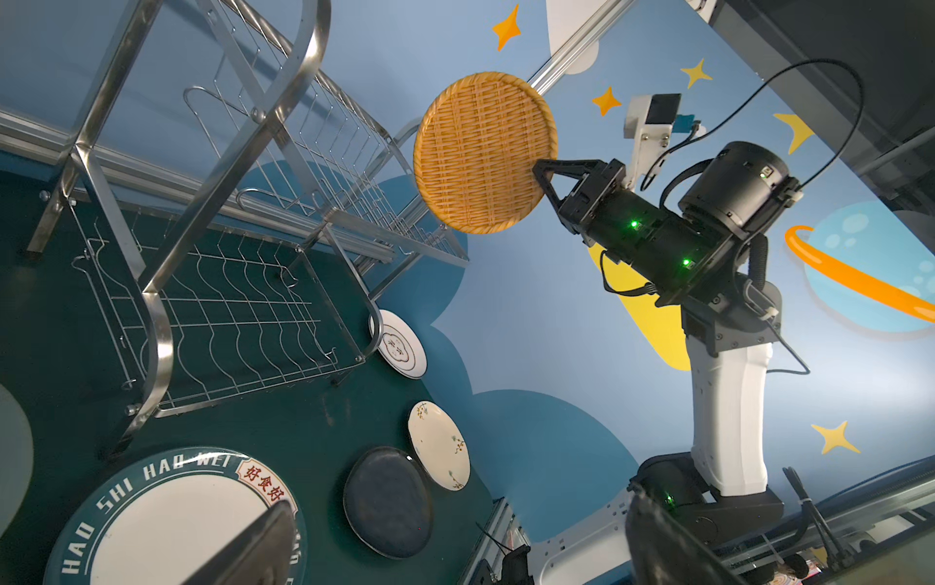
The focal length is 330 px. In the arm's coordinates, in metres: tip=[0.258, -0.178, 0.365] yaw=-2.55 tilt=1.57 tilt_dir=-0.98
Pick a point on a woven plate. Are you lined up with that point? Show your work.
Woven plate: pixel (488, 130)
Going straight down, the gripper lands: below the picture
Error right in the picture ≈ -0.054 m
Error up in the picture ≈ 0.393 m
Picture right, in the arm's axes = (cos(yaw), sin(yaw)) = (cos(-2.55), sin(-2.55)) = (-0.830, -0.558)
Picture up, in the arm's axes = (-sin(yaw), cos(yaw)) = (0.558, -0.830)
Move = error right × picture right + error up × picture up = -0.054 × (-0.830, -0.558) + 0.393 × (0.558, -0.830) = (0.264, -0.296) m
Target = tip + move = (0.258, -0.178) + (0.264, -0.296) = (0.522, -0.474) m
Length of the move = √(0.264² + (-0.296)²) = 0.397 m
Lined up (within 0.02 m)? 0.397 ≥ 0.02, so no
